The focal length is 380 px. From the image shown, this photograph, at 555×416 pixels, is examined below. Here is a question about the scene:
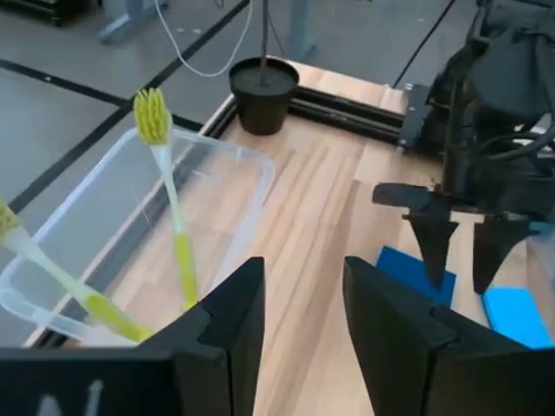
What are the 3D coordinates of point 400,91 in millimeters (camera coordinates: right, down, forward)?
(262, -247, 801)

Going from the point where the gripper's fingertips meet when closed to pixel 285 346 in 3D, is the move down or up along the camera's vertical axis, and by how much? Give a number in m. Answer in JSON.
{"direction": "down", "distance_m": 0.145}

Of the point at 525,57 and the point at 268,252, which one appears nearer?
the point at 525,57

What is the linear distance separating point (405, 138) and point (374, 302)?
64.7 centimetres

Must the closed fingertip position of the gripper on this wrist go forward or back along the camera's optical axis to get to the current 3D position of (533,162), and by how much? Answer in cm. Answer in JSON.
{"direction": "forward", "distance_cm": 18.7}

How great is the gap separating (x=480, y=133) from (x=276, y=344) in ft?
1.02

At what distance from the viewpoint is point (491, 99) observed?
0.27m

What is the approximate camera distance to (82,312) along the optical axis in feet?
1.46

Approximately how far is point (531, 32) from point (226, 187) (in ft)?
1.42

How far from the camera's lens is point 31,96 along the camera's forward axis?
2.09 meters

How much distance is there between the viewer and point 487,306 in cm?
48.7

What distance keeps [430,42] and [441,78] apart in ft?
8.71

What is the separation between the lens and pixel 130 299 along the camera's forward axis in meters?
0.47

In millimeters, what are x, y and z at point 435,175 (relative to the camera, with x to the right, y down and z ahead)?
(275, -57, 655)

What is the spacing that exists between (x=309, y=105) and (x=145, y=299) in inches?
18.54

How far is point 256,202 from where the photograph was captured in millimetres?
394

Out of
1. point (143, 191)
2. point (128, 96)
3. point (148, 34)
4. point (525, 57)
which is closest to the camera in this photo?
point (525, 57)

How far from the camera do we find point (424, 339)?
2.40 inches

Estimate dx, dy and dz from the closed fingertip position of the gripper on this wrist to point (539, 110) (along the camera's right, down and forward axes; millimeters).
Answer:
(176, -89, 155)

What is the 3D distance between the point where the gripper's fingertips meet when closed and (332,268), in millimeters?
421

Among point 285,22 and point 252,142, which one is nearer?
point 252,142

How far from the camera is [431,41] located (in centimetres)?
283.6

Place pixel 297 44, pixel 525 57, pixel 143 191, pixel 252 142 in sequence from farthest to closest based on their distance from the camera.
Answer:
pixel 297 44
pixel 252 142
pixel 143 191
pixel 525 57

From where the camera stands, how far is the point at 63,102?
2.08 metres

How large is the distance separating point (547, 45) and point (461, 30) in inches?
129.59

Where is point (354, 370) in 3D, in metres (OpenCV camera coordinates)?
(0.089, 0.189, 0.433)

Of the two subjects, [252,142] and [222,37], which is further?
[222,37]
